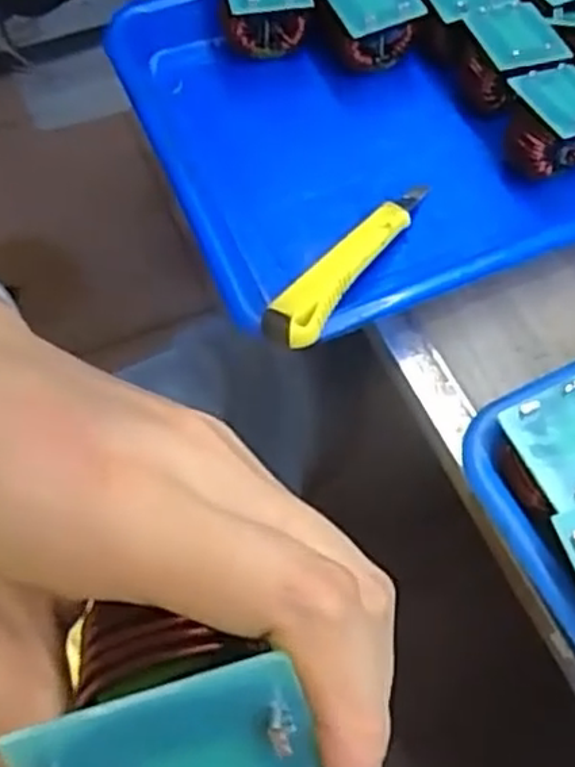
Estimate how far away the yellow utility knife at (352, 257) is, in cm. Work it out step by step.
Opposite edges: (421, 186), (291, 349)
True span across the line of sight ~ 9.9 cm
Span in the image = sqrt((421 - 291)**2 + (349 - 186)**2) = 208 px
Focal length ~ 840 px
Depth = focal length * true span / span in the image = 840 * 9.9 / 208 = 40.0 cm
